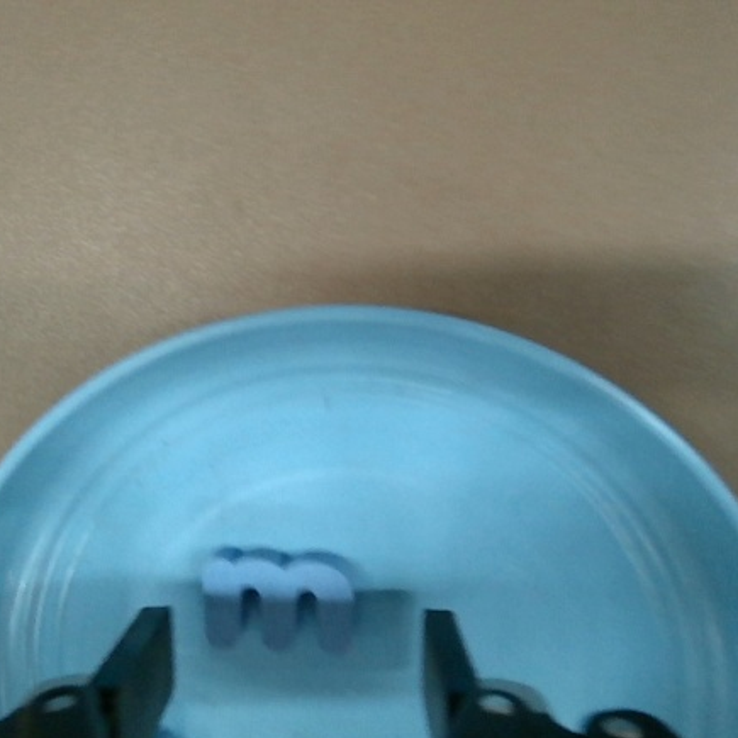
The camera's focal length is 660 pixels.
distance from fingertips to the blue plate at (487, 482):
0.066 meters
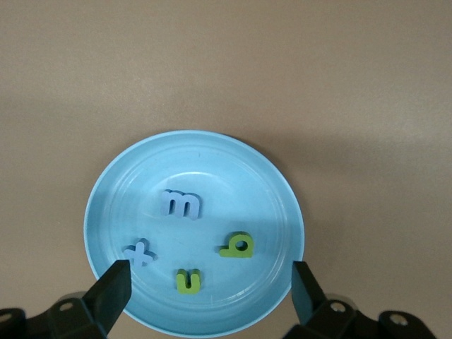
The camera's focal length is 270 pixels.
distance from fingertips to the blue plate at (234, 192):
0.106 meters
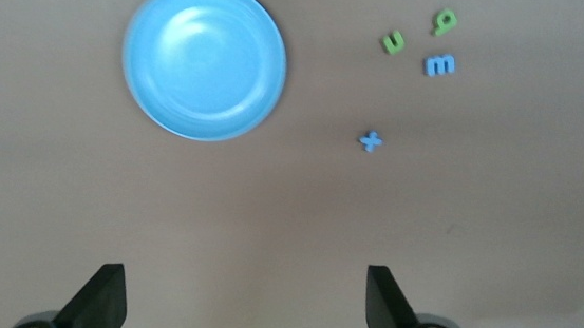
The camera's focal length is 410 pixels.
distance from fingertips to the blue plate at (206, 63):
0.406 meters
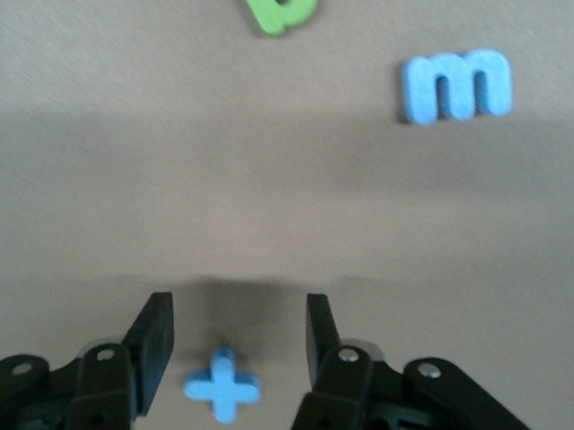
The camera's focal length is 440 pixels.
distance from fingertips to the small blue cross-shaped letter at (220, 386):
0.029 meters
